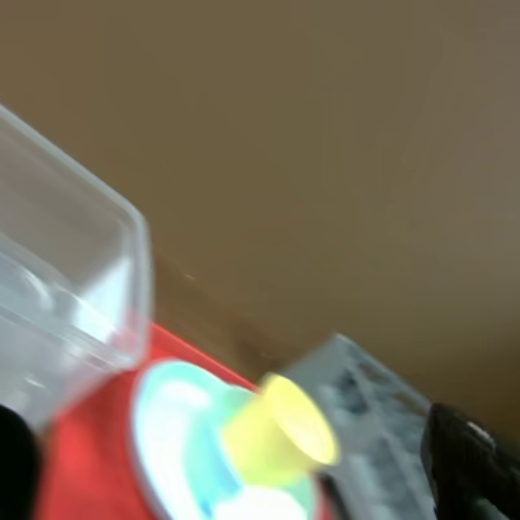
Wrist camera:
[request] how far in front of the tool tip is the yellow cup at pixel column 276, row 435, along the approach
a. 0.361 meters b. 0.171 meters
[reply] b
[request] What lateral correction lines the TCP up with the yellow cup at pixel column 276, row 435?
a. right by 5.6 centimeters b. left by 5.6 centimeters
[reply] a
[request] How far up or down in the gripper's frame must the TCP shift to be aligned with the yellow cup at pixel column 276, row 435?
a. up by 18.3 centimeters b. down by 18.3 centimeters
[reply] b
